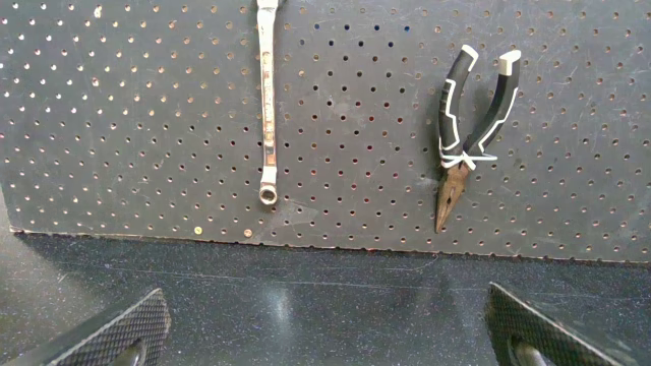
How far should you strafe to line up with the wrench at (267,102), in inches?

Left: 2.4 inches.

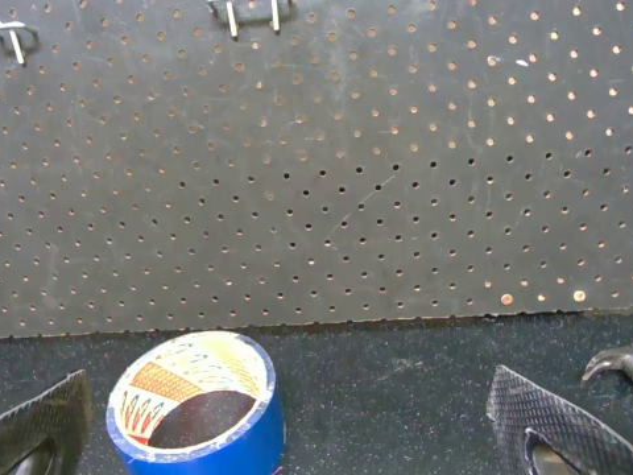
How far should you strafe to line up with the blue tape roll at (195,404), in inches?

Left: 2.6 inches.

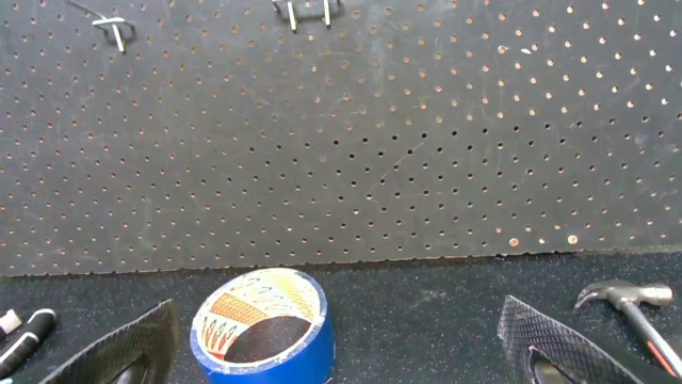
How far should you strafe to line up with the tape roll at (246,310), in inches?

Left: 3.0 inches.

